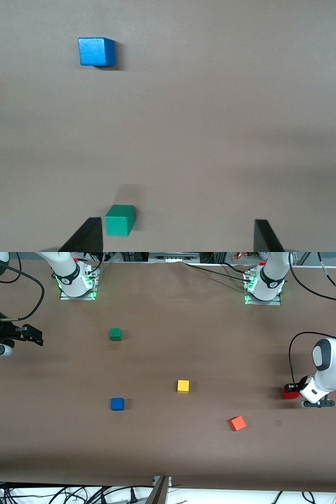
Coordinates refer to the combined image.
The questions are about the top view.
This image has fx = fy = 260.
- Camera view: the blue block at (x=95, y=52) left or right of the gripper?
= left
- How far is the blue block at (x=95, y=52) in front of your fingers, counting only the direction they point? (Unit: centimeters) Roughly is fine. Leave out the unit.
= 33
